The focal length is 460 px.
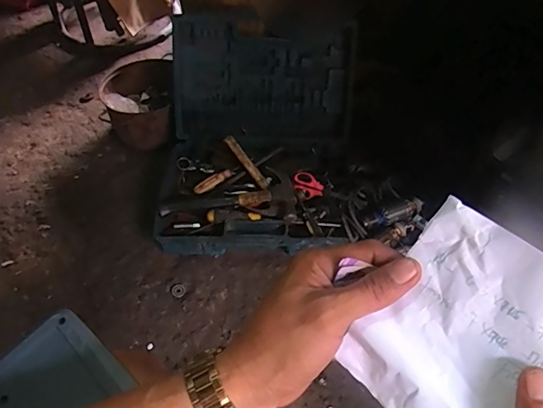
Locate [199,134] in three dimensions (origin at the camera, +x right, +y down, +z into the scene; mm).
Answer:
(-172, -165, 1088)

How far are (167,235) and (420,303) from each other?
2.450 feet

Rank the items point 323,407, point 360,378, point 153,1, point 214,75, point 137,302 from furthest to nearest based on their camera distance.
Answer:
point 153,1
point 214,75
point 137,302
point 323,407
point 360,378

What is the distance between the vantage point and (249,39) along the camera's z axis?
1.02 meters

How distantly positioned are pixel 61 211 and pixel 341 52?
2.402ft

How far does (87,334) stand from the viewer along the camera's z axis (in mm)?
368

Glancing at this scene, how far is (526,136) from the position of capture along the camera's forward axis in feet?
2.76

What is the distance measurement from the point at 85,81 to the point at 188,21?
18.83 inches

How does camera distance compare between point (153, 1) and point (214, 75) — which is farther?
point (153, 1)

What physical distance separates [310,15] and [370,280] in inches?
33.41

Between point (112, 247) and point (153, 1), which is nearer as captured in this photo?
point (112, 247)

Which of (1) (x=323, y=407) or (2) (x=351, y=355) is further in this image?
(1) (x=323, y=407)

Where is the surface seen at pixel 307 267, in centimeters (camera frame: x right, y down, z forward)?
(2.3, 4.0, 29.5)

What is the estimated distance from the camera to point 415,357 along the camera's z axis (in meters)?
0.28

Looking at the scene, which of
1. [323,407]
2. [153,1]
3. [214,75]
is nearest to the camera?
[323,407]

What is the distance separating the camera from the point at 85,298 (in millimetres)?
895

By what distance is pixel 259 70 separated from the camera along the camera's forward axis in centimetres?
104.8

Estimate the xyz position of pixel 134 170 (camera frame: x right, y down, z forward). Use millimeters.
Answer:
(-339, -84, 1130)

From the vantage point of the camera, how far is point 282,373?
27.5 centimetres

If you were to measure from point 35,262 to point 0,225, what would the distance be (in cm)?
12.4

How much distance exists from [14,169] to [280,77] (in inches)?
26.40

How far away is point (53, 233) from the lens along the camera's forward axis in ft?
3.33

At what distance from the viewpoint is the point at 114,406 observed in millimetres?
284
